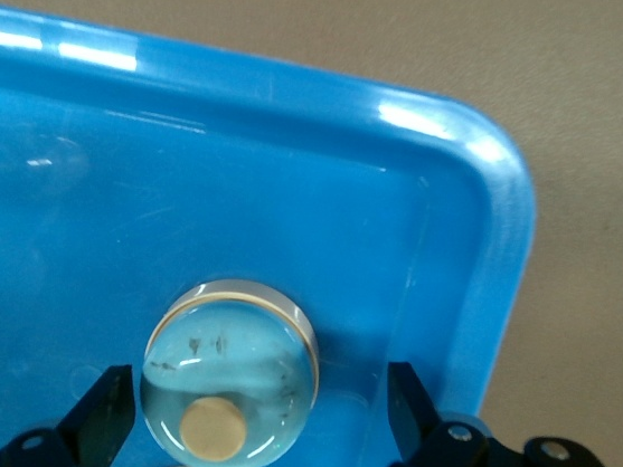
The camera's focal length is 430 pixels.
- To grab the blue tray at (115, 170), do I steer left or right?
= left
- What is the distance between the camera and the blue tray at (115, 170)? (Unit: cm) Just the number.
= 15.5
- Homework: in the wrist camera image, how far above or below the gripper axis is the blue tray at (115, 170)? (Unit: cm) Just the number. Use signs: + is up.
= 7.6
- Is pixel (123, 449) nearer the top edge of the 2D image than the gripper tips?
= no
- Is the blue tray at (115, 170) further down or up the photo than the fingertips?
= up
